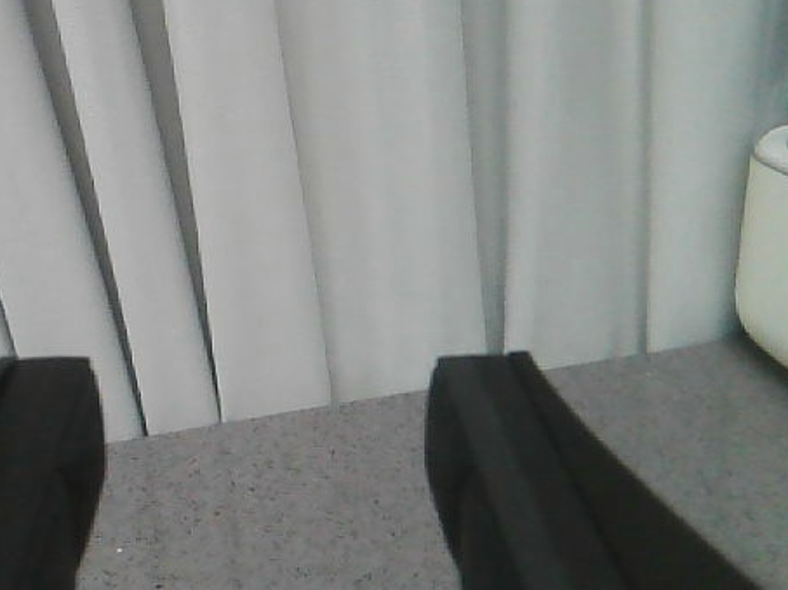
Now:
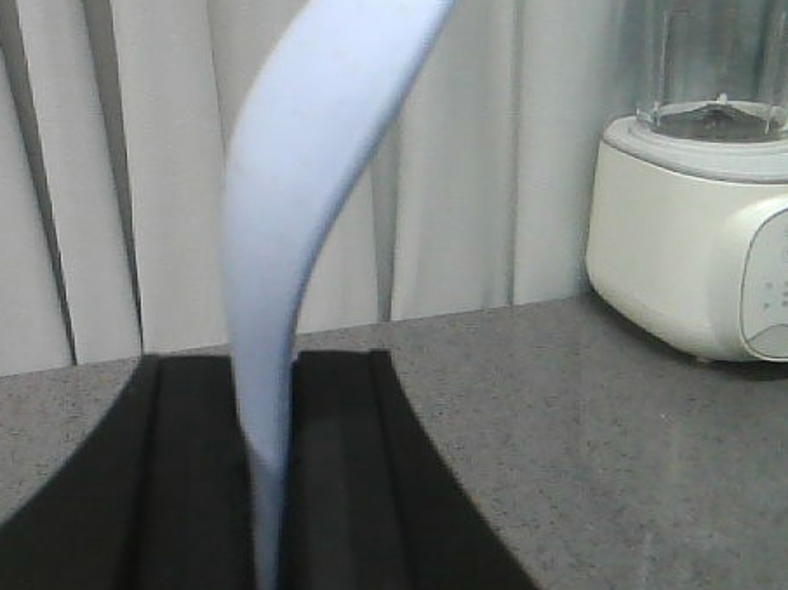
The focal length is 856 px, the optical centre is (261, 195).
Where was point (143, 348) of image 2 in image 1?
[220, 416]
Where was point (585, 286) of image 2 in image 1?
[733, 328]
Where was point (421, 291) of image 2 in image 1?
[538, 337]
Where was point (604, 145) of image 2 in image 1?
[756, 163]
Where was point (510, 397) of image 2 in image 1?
[659, 478]
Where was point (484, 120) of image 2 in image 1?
[607, 140]
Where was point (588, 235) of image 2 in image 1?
[739, 270]
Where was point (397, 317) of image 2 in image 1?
hidden
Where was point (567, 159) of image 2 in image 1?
[711, 181]
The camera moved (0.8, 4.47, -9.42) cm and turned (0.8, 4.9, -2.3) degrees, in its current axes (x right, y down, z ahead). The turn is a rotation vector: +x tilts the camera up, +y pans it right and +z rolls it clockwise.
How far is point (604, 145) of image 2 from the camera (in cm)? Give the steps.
Match in image 1: (756, 163)
Lens distortion: small
With the camera's turn undone = (756, 163) rotated by (-0.8, -4.9, 2.3) degrees = (663, 194)
Shift in x = 663 - 604 = 59 px
Pixels from centre = 663 - 261 = 402 px
Depth = (focal length * move right - pixels from centre * move ahead) / shift = (856 * 0.8 - 402 * (-9.42)) / 59 = (684.8 - (-3786.84)) / 59 = 4471.64 / 59 = 75.8 cm
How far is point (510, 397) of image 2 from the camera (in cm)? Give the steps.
Match in image 1: (659, 478)
Lens distortion: small
With the camera's turn undone = (659, 478) rotated by (-0.8, -4.9, 2.3) degrees = (563, 495)
Shift in y = 495 - 397 = 98 px
Pixels from centre = 495 - 195 = 300 px
Depth = (focal length * move down - pixels from centre * move ahead) / shift = (856 * 4.47 - 300 * (-9.42)) / 98 = (3826.32 - (-2826)) / 98 = 6652.32 / 98 = 67.9 cm
